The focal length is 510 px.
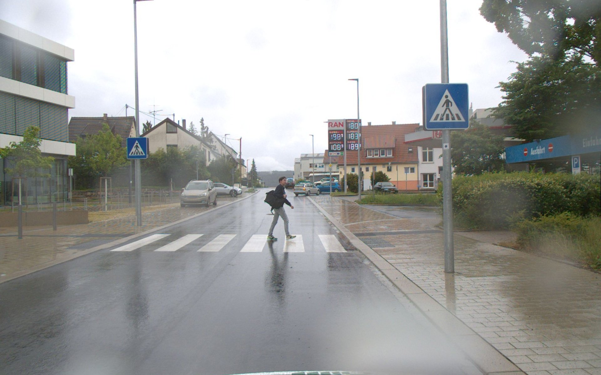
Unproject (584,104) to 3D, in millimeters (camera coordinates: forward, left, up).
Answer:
(35068, -19357, 5320)

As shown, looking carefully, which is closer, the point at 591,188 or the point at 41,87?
the point at 591,188

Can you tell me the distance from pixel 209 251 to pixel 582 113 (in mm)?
29121

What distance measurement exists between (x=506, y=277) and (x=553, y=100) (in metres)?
30.0

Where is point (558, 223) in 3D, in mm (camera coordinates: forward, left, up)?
(10892, -5453, -797)

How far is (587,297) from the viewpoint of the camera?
6389mm

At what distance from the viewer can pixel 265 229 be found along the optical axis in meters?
17.1

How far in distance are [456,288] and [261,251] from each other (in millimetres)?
5084

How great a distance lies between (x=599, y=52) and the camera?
11018 mm

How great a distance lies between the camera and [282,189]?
14211mm

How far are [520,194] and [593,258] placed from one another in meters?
6.99

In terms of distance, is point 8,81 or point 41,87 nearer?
point 8,81

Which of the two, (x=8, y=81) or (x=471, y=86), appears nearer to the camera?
(x=471, y=86)

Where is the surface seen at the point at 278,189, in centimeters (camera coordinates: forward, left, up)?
(1405, 76, -15)

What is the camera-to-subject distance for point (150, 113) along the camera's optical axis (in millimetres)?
18383

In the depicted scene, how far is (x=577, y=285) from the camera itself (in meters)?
7.14

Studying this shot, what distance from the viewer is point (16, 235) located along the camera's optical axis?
15.3 m

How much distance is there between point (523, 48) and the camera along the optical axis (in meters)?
8.21

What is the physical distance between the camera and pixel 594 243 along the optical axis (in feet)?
31.6

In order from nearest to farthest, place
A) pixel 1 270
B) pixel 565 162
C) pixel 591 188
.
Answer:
pixel 1 270
pixel 591 188
pixel 565 162

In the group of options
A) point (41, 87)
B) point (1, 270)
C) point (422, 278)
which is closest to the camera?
point (422, 278)

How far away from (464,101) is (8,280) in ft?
26.1

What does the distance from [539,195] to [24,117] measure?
40.4 m
